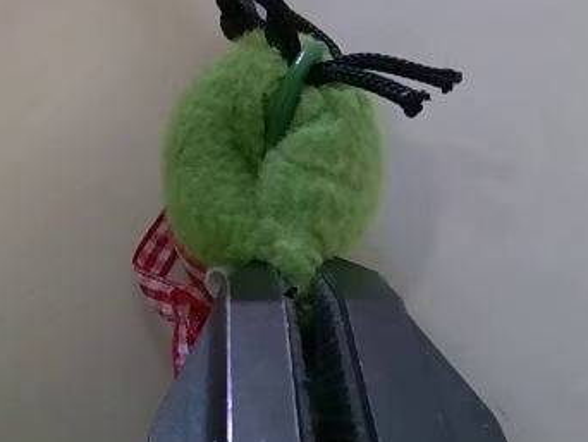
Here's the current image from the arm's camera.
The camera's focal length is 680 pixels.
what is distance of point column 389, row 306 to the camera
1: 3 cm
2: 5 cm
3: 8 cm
3
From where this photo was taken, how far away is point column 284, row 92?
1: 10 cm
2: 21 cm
1
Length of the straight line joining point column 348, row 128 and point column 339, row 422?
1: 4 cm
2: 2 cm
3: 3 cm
1
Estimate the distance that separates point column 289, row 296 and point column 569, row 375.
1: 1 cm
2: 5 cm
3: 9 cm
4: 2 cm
2
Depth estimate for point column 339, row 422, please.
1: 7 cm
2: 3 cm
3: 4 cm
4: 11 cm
1
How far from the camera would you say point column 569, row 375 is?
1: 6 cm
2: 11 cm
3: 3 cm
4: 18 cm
2
